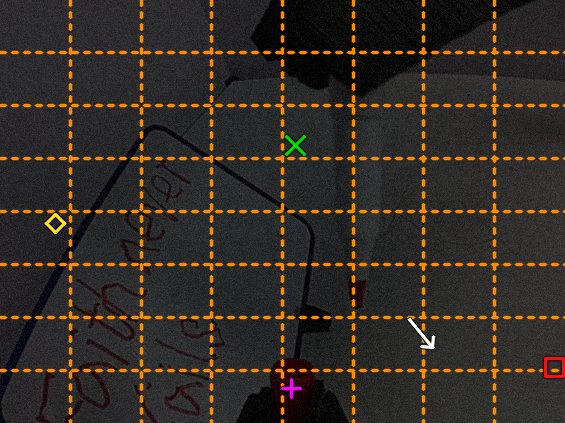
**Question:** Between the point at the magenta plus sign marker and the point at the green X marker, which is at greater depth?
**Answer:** The point at the green X marker, by depth.

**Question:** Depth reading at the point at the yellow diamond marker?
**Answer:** Its depth is about 0.563 meters.

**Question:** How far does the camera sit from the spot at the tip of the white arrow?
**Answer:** The spot at the tip of the white arrow sits about 0.317 meters away.

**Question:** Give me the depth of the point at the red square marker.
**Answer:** I'd say 0.259 meters.

